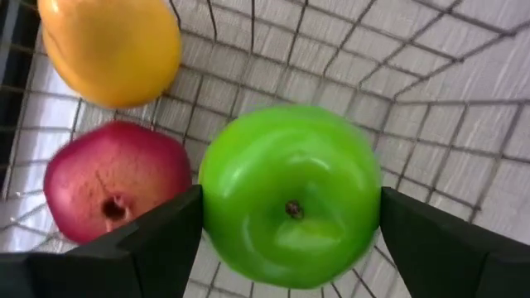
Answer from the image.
> the spot where the green apple at <290, 194> is: what camera-relative move (left/right, up/down, forward/back) gets the yellow-orange fruit at <112, 50> there? Answer in cm. Positive means right and down and forward. Return JSON.
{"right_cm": 8.6, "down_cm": 6.6, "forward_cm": -3.7}
> Quick one: in the image, is the red apple at <112, 178> right of the green apple at <290, 194> or left of it? Return JSON.
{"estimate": "left"}
> To place the red apple at <112, 178> at the yellow-orange fruit at <112, 50>, would a person move it down or up in the picture? Return JSON.
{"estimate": "up"}
